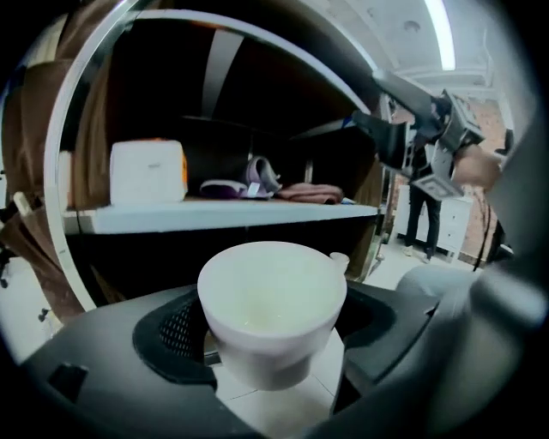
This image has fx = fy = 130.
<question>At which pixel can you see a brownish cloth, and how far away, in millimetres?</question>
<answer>(309, 191), 273 mm</answer>
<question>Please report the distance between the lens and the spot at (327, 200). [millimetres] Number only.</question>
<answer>257</answer>
